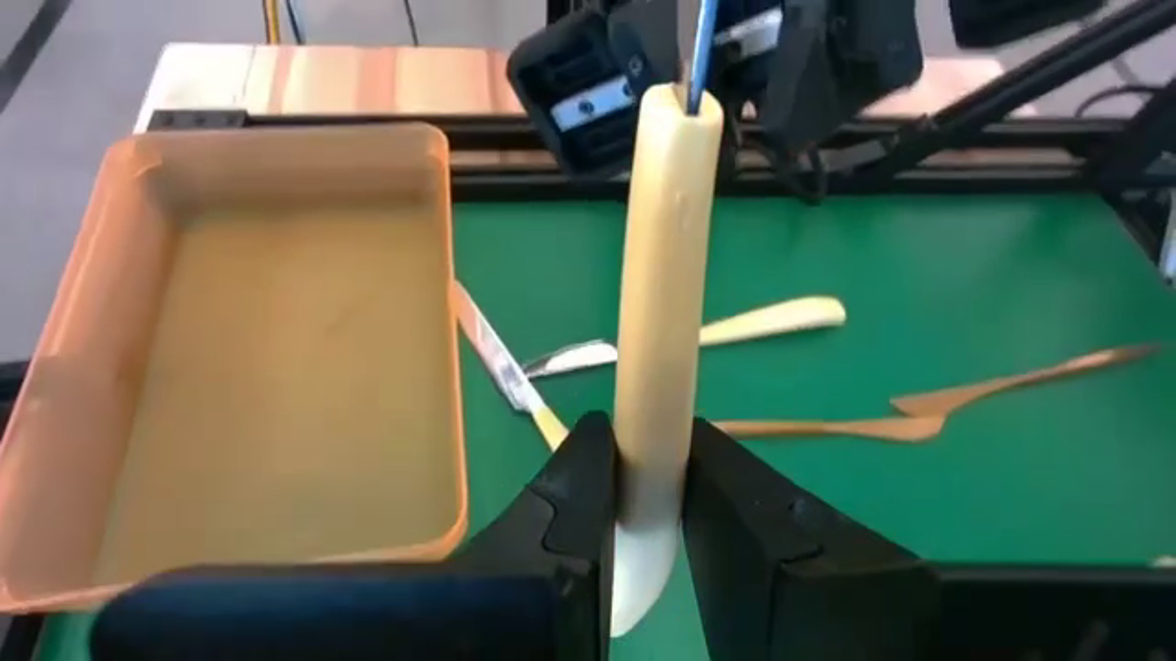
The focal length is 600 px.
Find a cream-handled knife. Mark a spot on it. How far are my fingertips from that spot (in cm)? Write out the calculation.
Where the fingertips would meet: at (648, 440), depth ~ 11.0 cm
Cream-handled knife: at (656, 314), depth ~ 8.1 cm
Ahead = object depth - fingertip depth = 8.1 - 11.0 = -2.9 cm
Right of the fingertips ~ -0.1 cm
Down from the fingertips ~ -2.2 cm
Total distance = sqrt(ahead**2 + right**2 + down**2) = sqrt((-2.9)**2 + (-0.1)**2 + (-2.2)**2) = 3.6 cm
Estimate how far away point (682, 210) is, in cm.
7.6
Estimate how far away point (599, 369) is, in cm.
36.3
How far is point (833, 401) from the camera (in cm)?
36.7
